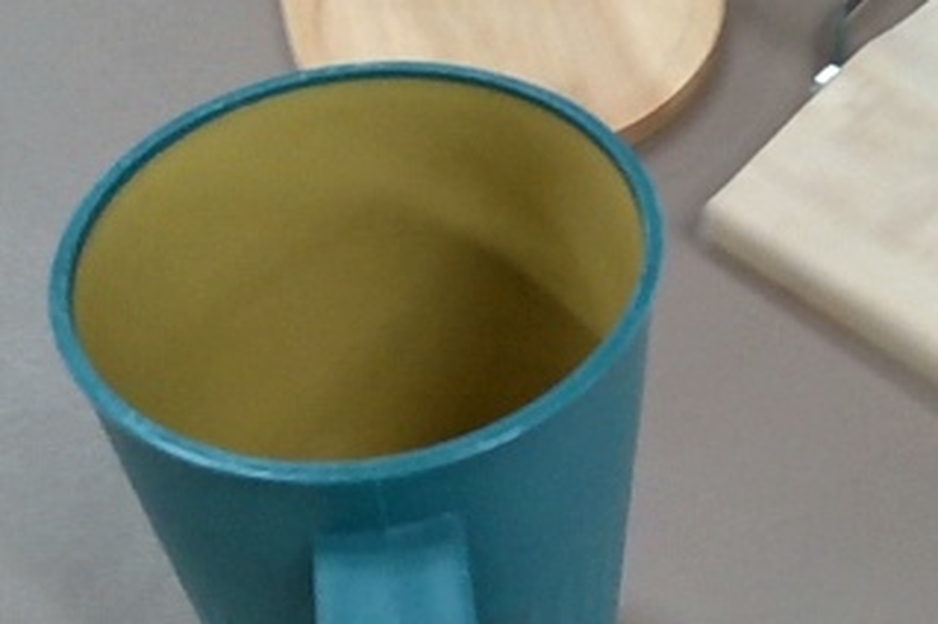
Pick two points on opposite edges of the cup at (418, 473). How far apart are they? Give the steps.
Actual span ≈ 7.4 cm
Edge pixels: (189, 592), (643, 357)
Span in pixels = √((643 - 189)² + (592 - 357)²) = 511 px
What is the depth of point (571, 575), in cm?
16.7
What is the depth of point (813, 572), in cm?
26.6
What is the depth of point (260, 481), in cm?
13.5
